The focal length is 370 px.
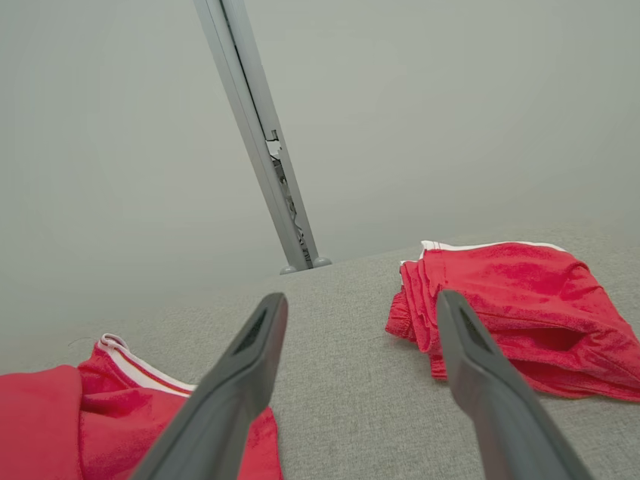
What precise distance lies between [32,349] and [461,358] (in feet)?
1.759

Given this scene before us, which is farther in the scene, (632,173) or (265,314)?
(632,173)

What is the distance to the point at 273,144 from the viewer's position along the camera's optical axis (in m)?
0.692

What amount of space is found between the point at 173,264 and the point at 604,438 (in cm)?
74.6

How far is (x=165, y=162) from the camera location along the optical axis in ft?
2.281

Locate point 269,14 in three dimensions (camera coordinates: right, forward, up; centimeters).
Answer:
(-7.8, 61.0, 34.7)

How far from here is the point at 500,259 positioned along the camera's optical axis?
30.1cm

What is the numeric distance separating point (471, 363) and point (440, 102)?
0.656 meters

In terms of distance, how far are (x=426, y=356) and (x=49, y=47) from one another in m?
0.723

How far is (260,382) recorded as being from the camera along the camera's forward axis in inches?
3.12

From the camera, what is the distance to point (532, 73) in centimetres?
62.1

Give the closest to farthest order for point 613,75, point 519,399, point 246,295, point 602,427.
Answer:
point 519,399 < point 602,427 < point 246,295 < point 613,75

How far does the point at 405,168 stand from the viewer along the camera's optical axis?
697 millimetres

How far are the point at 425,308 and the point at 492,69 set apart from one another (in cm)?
54.6

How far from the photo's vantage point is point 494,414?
64 millimetres

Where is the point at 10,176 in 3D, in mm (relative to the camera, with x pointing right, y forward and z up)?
(-545, 705, 111)

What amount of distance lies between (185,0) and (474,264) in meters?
0.583

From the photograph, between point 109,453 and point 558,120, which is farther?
point 558,120

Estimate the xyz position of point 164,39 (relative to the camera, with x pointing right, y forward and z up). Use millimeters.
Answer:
(-240, 620, 309)

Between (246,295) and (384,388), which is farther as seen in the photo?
(246,295)

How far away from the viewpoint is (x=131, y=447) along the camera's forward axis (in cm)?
21.6

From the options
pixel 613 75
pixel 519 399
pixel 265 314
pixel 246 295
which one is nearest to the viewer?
pixel 519 399

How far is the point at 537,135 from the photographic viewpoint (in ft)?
2.166
